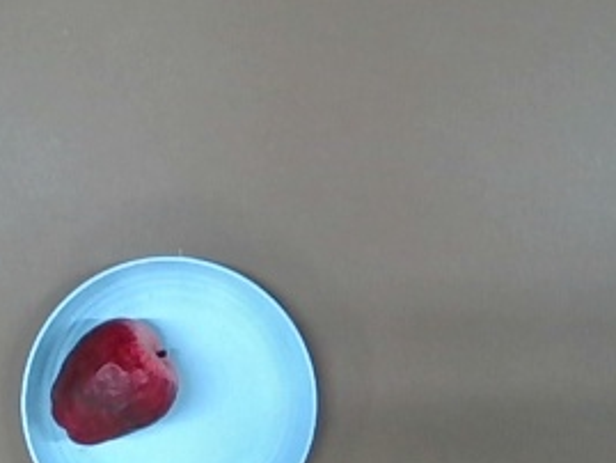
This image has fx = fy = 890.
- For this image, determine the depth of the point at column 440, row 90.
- 636 millimetres
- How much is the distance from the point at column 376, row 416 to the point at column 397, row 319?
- 69 millimetres
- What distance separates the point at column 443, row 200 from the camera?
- 635 millimetres
